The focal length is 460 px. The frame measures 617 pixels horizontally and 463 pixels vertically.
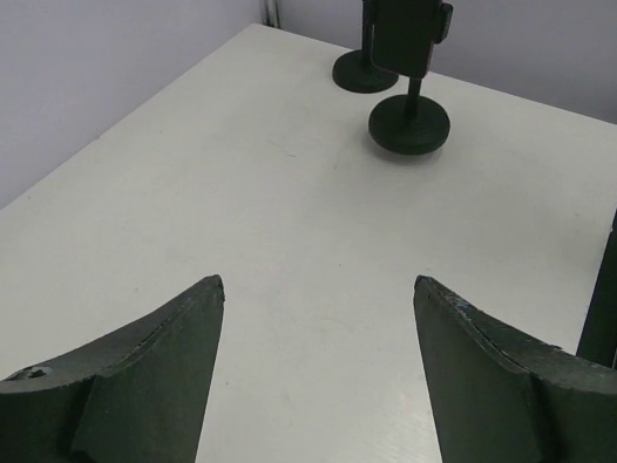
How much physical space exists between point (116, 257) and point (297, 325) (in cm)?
24.1

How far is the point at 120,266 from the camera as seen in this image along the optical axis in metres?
0.552

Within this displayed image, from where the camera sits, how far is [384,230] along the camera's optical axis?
22.17 inches

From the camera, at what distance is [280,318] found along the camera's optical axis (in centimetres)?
49.7

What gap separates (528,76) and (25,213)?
780mm

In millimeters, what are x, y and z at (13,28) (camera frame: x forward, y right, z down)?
(549, -348, -239)

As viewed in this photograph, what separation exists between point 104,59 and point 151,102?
0.103 metres

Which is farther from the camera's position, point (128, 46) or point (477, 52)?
point (477, 52)

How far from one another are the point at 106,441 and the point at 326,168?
580 mm

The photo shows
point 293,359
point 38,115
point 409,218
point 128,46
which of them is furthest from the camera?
point 128,46

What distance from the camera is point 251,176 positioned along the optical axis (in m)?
0.635

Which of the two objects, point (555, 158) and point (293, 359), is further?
point (555, 158)

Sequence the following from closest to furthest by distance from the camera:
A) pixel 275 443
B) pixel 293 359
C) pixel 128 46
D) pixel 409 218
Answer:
pixel 275 443 → pixel 293 359 → pixel 409 218 → pixel 128 46

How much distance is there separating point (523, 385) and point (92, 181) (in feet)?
2.214

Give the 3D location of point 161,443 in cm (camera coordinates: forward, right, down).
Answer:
(9.5, -3.0, 4.4)

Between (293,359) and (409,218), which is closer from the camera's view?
(293,359)

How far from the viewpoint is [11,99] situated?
1.900ft

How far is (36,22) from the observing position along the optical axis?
569 millimetres

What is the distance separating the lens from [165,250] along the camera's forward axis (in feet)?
1.848

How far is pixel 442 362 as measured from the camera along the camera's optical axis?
11.4 centimetres

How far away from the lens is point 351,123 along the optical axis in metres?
0.695

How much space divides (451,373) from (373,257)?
435 mm

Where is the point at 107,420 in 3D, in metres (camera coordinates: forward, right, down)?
(0.072, -0.031, 0.030)
